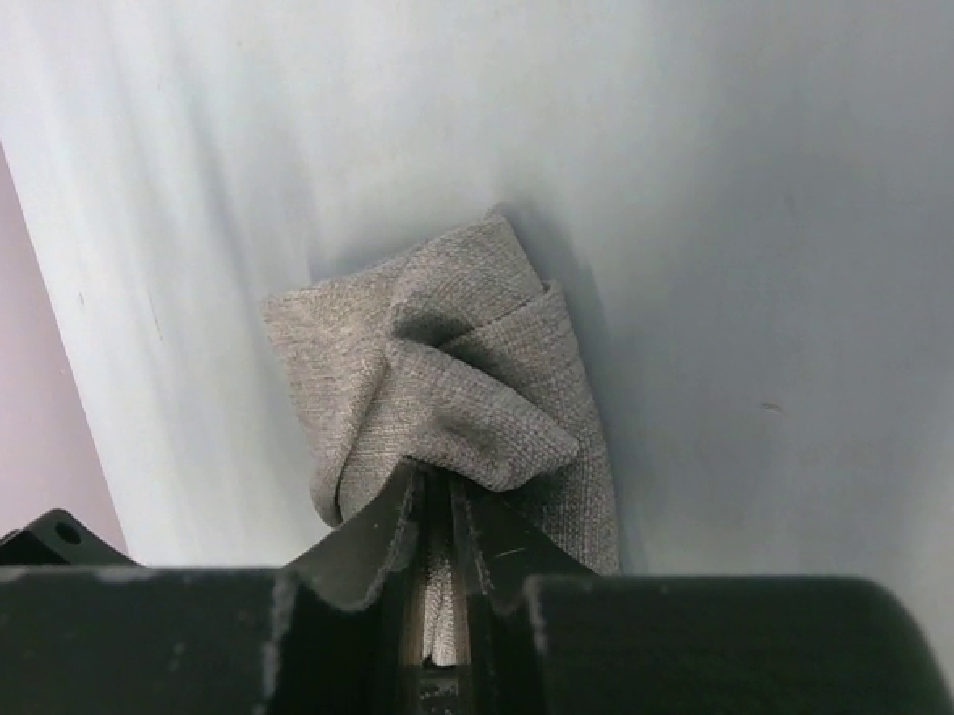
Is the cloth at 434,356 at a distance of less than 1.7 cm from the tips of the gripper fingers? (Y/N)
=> N.
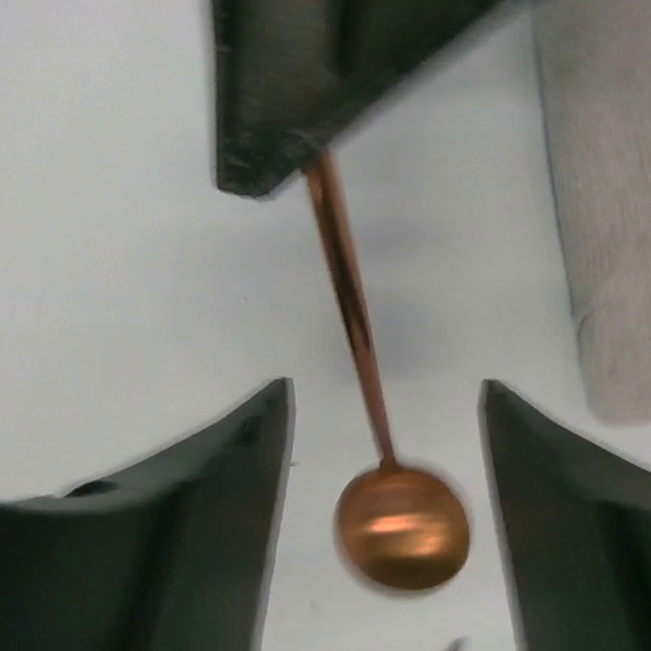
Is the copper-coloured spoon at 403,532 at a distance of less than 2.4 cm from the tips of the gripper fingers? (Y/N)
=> N.
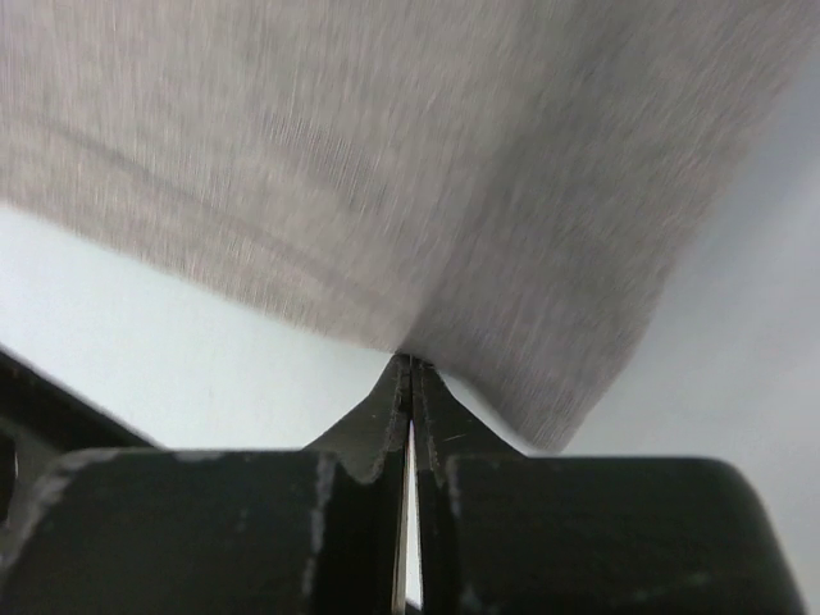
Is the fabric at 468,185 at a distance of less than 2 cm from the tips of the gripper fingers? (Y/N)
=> N.
